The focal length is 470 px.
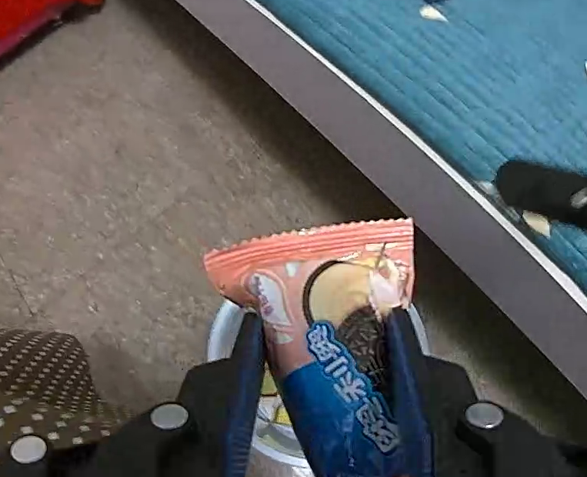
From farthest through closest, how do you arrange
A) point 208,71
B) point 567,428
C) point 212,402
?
point 208,71, point 567,428, point 212,402

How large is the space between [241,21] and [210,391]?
58.2cm

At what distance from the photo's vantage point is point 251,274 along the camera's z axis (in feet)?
0.428

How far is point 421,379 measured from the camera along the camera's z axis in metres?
0.091

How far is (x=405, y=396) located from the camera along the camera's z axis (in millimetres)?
92

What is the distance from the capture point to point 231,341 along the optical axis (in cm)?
53.4

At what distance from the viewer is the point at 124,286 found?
0.805 metres

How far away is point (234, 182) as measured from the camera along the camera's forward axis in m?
0.882

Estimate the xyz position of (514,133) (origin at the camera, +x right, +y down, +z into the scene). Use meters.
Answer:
(0.219, -0.103, 0.426)

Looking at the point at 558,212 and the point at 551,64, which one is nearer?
the point at 558,212

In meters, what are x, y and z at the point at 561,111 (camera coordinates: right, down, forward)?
(0.290, -0.135, 0.440)

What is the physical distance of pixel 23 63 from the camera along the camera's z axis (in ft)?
3.225

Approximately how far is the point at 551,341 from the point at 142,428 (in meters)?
0.515

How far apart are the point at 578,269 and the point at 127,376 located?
688mm

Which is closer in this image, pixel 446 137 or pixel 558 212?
pixel 558 212

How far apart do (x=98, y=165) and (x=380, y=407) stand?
0.906 meters

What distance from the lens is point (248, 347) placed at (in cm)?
10.6

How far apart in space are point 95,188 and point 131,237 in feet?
0.448

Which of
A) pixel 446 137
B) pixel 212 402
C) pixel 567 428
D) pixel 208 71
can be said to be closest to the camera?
pixel 212 402

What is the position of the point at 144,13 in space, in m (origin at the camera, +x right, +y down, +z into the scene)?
(-0.381, -0.553, 1.045)

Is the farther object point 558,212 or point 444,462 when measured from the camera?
point 558,212

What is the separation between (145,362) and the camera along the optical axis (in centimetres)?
75.8

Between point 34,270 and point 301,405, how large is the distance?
855mm
